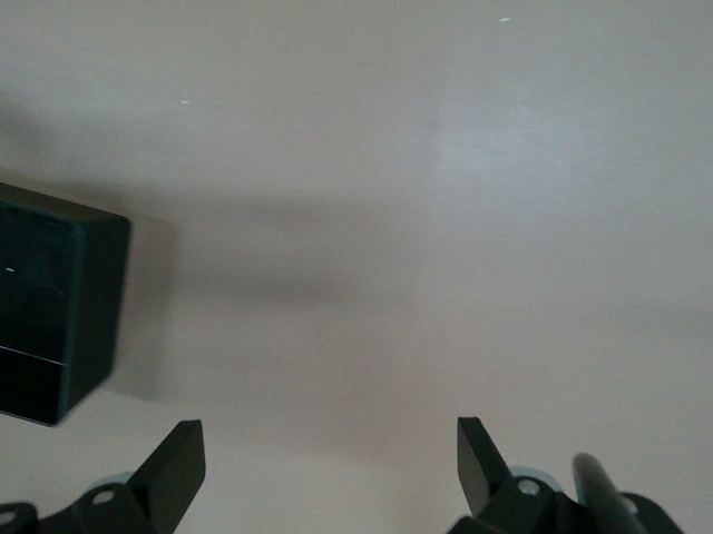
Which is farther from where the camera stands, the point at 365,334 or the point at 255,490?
the point at 255,490

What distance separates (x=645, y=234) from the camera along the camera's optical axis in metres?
0.475

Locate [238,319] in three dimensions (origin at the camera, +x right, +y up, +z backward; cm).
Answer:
(-15.1, -6.4, -54.2)

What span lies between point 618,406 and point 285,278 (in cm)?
43.3

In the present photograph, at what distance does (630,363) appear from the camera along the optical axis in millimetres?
506

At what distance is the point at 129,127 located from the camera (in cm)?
50.3

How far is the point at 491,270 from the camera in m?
0.499

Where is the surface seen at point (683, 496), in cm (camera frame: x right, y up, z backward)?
(40.4, -28.5, -53.4)

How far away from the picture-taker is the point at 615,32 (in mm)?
437

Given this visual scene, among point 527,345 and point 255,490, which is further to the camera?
point 255,490

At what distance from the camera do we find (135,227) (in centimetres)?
52.7

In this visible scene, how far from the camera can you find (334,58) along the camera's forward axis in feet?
1.533

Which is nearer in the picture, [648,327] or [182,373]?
[648,327]

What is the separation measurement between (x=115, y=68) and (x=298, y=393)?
44.5cm

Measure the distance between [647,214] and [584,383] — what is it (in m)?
0.209

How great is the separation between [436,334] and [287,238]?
0.694 ft

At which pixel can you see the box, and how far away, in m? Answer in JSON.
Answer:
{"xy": [56, 323], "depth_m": 0.545}

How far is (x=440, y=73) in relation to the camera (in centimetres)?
46.1
